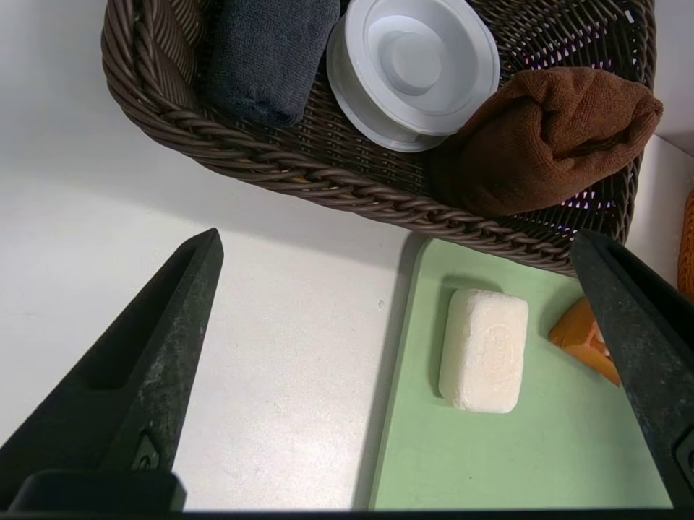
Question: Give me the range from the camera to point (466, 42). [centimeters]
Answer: 29.7 centimeters.

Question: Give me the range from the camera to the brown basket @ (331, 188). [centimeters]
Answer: 20.5 centimeters.

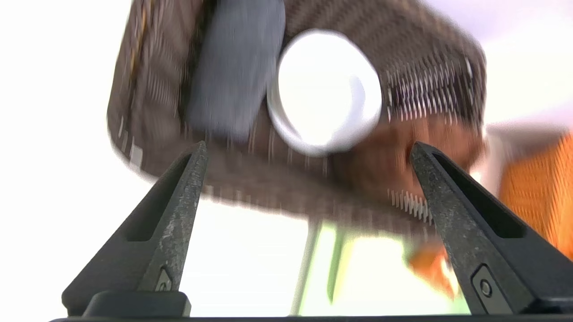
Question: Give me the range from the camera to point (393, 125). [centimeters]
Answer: 20.8 centimeters.

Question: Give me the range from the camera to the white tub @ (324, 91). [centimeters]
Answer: 27.7 centimeters.

